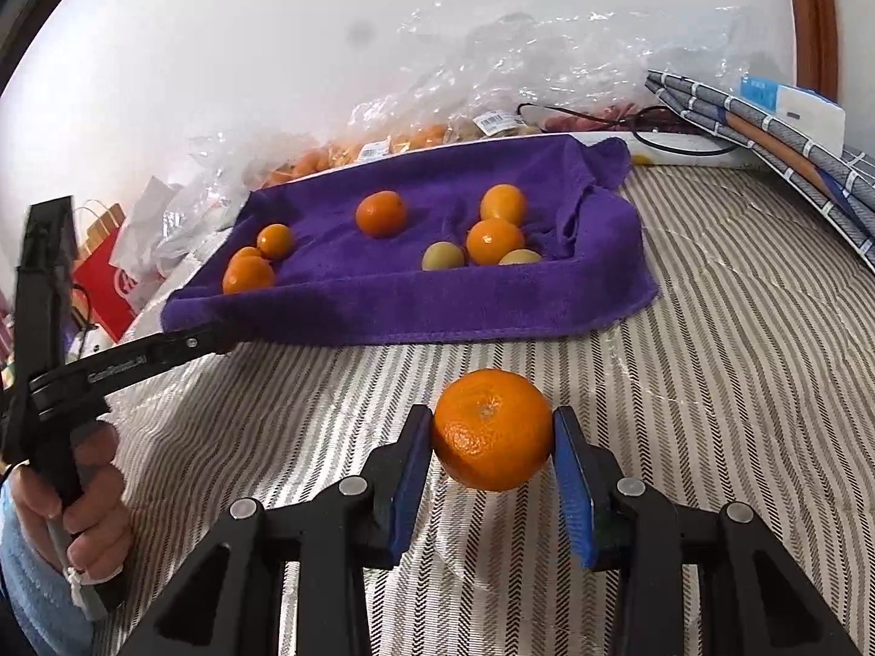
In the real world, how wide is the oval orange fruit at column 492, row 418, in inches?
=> 1.4 in.
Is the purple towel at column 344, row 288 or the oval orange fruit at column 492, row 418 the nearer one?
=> The oval orange fruit.
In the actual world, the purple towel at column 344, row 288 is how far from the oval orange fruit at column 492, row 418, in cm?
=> 12.1 cm.
